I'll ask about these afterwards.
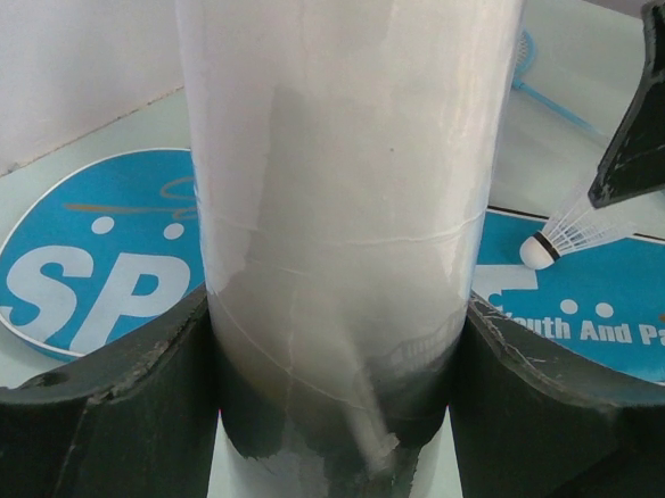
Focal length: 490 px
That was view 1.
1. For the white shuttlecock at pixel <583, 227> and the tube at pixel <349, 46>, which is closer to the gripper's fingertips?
tube
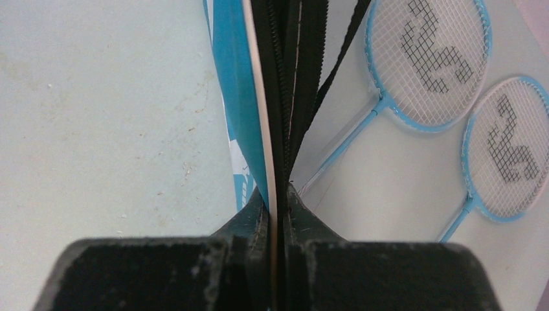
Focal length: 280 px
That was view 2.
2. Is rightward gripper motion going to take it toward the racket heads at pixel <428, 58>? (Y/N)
Y
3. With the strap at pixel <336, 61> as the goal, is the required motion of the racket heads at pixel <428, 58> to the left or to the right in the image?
left
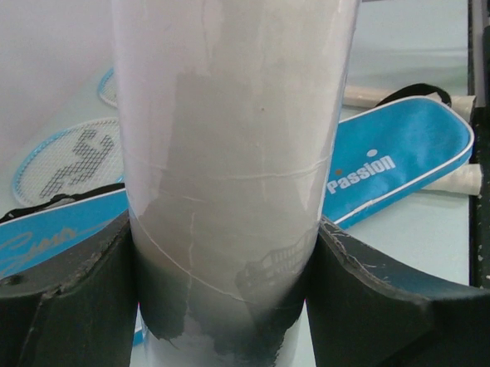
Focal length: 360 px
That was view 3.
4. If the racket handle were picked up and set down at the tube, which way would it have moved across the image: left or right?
left
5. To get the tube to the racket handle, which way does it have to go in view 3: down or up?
down
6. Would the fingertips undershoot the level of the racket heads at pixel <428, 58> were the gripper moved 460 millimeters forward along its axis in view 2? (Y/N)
N
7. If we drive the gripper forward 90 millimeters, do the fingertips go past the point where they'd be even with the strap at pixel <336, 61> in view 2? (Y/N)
N
